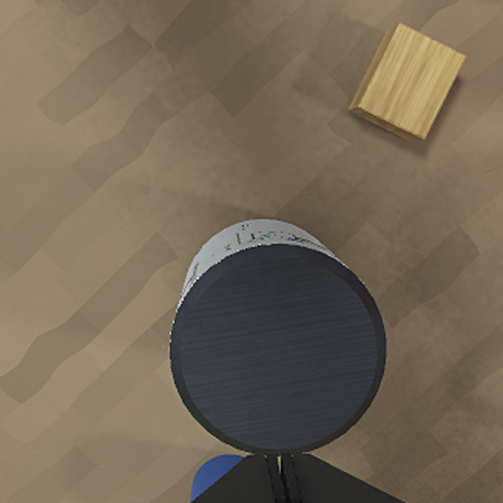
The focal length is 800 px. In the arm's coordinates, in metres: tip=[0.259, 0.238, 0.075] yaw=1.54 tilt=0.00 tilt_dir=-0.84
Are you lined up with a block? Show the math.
Block: pixel (406, 82)
Going straight down, the gripper lands at: (252, 325)
Error right in the picture ≈ 0.069 m
Error up in the picture ≈ 0.085 m
Picture right, in the arm's axes = (cos(yaw), sin(yaw)) = (cos(1.54), sin(1.54)) = (0.031, 1.000)
Picture up, in the arm's axes = (-sin(yaw), cos(yaw)) = (-1.000, 0.031)
Move = error right × picture right + error up × picture up = 0.069 × (0.031, 1.000) + 0.085 × (-1.000, 0.031) = (-0.083, 0.072) m
New position = tip + move = (0.259, 0.238) + (-0.083, 0.072) = (0.176, 0.310) m
Distance to move = √((-0.083)² + 0.072²) = 0.110 m
Lined up (within 0.02 m)? 0.110 ≥ 0.02, so no
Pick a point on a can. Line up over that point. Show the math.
Can: pixel (275, 340)
Going straight down, the gripper lands at: (252, 325)
Error right in the picture ≈ 0.008 m
Error up in the picture ≈ -0.006 m
Picture right, in the arm's axes = (cos(yaw), sin(yaw)) = (cos(1.54), sin(1.54)) = (0.031, 1.000)
Picture up, in the arm's axes = (-sin(yaw), cos(yaw)) = (-1.000, 0.031)
Move = error right × picture right + error up × picture up = 0.008 × (0.031, 1.000) + (-0.006) × (-1.000, 0.031) = (0.006, 0.008) m
New position = tip + move = (0.259, 0.238) + (0.006, 0.008) = (0.265, 0.246) m
Distance to move = √(0.006² + 0.008²) = 0.010 m
Lined up before the move (within 0.02 m)? 0.010 < 0.02, so yes
